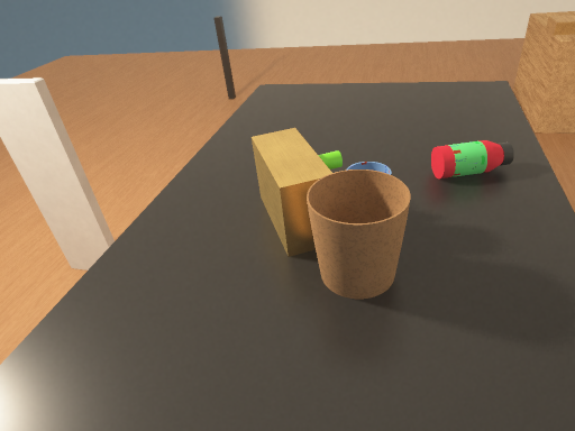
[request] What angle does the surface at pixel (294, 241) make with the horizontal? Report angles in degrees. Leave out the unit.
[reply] 90
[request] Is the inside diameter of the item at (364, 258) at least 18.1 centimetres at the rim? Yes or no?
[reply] No.
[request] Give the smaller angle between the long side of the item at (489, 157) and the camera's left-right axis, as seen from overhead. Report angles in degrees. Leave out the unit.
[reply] 6
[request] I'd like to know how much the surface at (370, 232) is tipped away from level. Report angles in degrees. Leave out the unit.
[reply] 86
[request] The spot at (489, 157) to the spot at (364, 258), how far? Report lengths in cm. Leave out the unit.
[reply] 28.2
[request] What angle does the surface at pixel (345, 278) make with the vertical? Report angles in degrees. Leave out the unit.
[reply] 6
